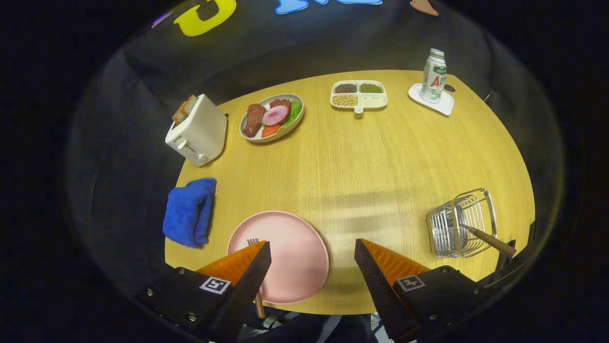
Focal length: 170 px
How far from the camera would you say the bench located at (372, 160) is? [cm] 31.6 cm
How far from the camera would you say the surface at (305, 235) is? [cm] 26.0 cm
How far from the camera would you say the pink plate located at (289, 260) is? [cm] 25.2 cm
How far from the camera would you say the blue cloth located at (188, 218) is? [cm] 30.3 cm
